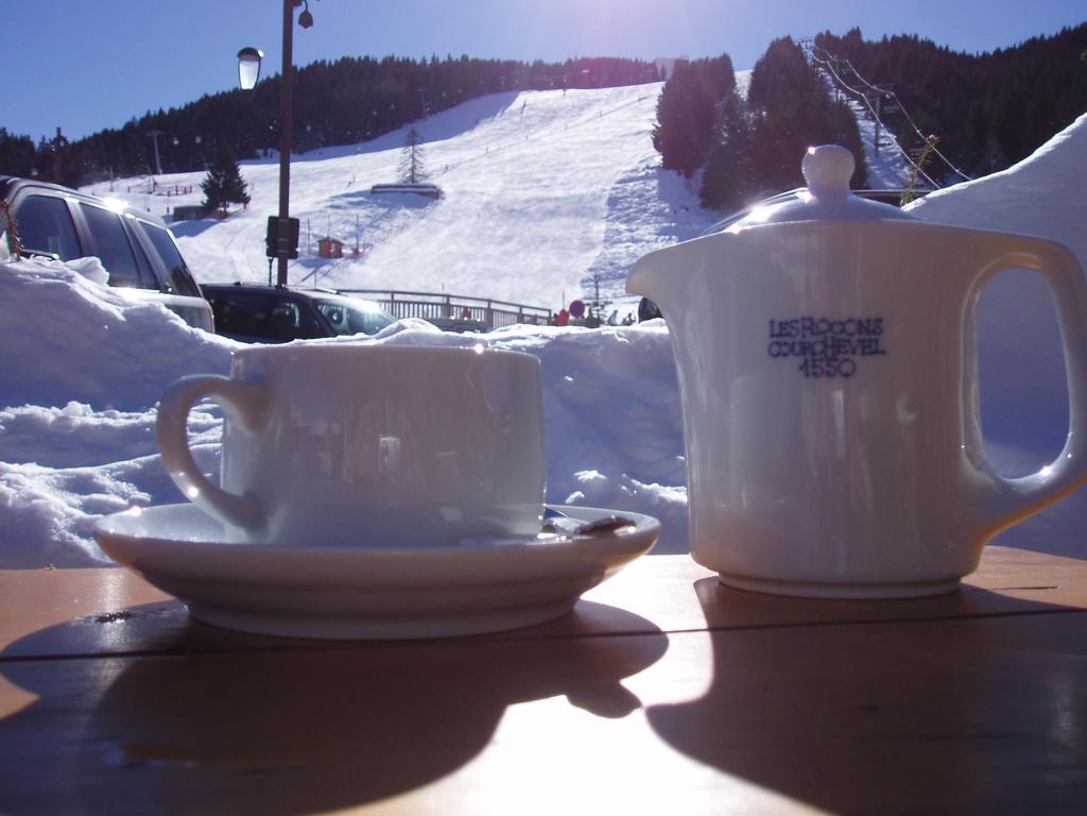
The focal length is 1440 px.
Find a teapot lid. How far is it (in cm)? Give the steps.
Pixel: (823, 194)
Opposite edges: (727, 230), (914, 217)
Size in the image = √((914 - 727)² + (230 - 217)²) = 187 px
Actual size ≈ 5.5 cm
Depth = focal length × actual size / size in the image = 1440 × 5.5 / 187 = 42.4 cm
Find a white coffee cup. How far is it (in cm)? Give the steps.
Pixel: (365, 445)
Opposite edges: (160, 445), (541, 445)
Size in the image = 541 - 160 = 381 px
Actual size ≈ 10.5 cm
Depth = focal length × actual size / size in the image = 1440 × 10.5 / 381 = 39.7 cm
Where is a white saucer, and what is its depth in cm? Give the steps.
Pixel: (368, 578)
Opposite edges: (99, 543), (651, 547)
Size in the image = √((651 - 99)² + (547 - 543)²) = 552 px
Actual size ≈ 14.9 cm
Depth = focal length × actual size / size in the image = 1440 × 14.9 / 552 = 38.9 cm
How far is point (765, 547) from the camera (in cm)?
41.2
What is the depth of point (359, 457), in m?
0.394
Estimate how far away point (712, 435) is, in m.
0.415
